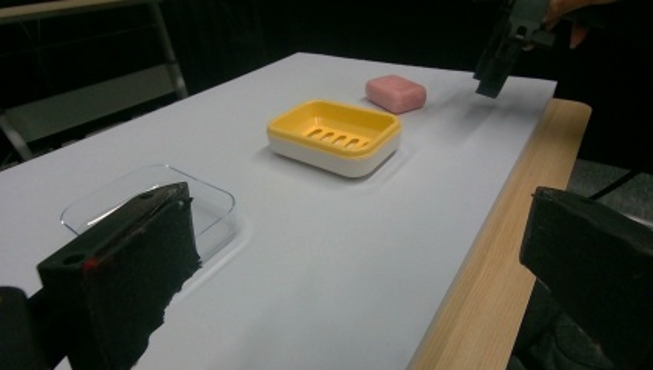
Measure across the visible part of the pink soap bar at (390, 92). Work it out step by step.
True span: about 8.4 cm
Edge pixels: (367, 83), (422, 105)
Span in the image = sqrt((422 - 367)^2 + (105 - 83)^2) = 59 px
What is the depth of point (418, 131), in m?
0.40
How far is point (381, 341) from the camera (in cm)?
19.3
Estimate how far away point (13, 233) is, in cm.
30.3
